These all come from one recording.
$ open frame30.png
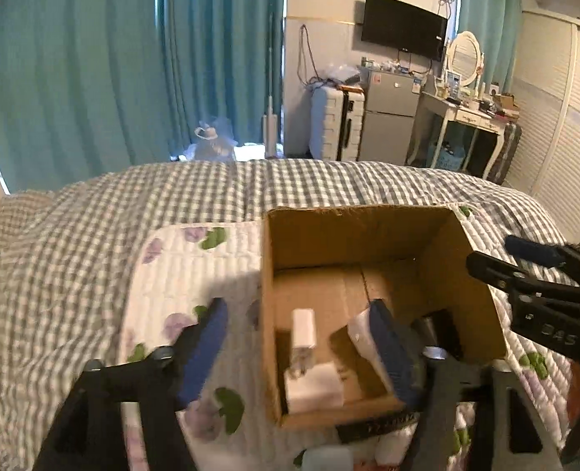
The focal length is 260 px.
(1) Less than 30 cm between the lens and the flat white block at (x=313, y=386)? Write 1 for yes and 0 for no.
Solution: 1
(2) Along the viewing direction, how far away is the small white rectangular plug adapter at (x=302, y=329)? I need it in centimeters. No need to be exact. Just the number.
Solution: 24
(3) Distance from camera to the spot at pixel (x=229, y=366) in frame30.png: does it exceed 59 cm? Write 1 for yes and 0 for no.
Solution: 0
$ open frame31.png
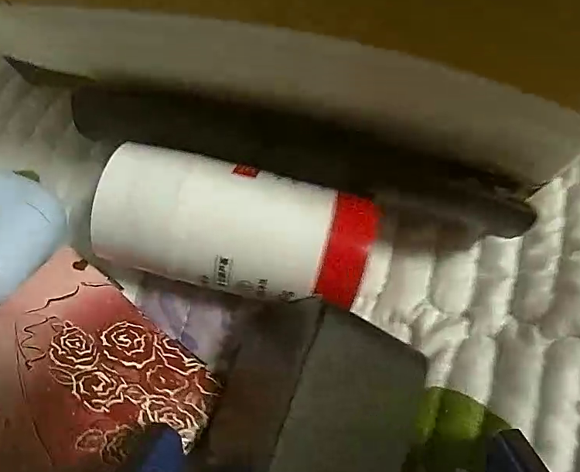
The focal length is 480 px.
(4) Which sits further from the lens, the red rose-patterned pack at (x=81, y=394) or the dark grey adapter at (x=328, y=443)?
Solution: red rose-patterned pack
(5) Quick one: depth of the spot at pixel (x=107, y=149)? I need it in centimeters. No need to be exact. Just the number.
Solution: 16
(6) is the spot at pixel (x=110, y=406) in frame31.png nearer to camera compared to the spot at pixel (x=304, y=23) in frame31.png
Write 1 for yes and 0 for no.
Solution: 0
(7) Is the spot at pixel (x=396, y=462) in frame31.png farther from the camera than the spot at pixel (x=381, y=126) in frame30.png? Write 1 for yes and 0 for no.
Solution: 0
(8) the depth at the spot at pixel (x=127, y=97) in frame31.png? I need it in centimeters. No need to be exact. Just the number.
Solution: 14
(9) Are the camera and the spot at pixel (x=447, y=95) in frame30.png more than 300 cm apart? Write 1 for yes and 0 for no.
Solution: 0
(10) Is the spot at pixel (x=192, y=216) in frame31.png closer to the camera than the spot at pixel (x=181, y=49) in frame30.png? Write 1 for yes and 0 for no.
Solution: 1
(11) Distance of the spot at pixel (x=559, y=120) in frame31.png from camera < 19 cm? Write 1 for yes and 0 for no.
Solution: 1
